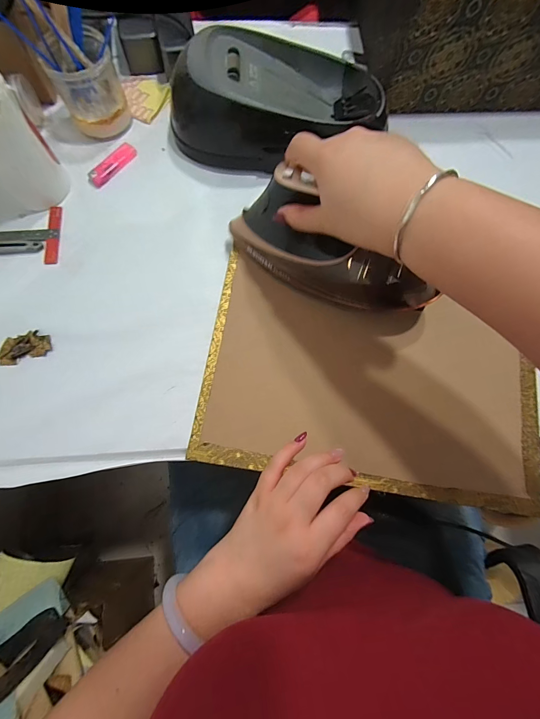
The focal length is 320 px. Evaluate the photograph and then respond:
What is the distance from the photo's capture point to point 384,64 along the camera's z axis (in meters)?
0.46

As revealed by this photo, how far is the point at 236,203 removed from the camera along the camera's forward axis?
17.67 inches

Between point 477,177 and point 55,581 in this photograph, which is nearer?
point 477,177

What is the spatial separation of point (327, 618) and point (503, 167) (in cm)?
61.0

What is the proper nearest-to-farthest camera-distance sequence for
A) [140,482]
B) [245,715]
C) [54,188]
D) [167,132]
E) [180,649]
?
[245,715] < [180,649] < [54,188] < [167,132] < [140,482]

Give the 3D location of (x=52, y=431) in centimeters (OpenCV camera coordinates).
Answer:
(-24.9, 8.3, 37.0)

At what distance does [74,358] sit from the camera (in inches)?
15.40

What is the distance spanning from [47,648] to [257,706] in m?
0.59

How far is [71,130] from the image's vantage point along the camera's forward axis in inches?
18.54

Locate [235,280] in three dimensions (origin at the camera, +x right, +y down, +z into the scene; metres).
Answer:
(-0.043, -0.098, 0.399)

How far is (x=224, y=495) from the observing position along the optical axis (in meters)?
0.51

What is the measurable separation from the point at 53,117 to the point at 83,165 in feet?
0.30

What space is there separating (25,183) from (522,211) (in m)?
0.51

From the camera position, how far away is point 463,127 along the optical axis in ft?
1.61

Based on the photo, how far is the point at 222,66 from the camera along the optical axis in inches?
15.35

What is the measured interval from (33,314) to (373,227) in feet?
1.29

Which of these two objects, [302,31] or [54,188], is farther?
[302,31]

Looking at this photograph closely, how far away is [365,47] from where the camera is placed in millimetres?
523

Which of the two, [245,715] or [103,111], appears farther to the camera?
[103,111]

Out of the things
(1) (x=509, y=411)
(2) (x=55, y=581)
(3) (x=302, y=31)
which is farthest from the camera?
(2) (x=55, y=581)

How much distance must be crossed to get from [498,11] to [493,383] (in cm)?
44.5

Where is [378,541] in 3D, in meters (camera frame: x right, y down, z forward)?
(0.134, 0.226, 0.401)

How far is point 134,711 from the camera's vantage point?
24.2cm
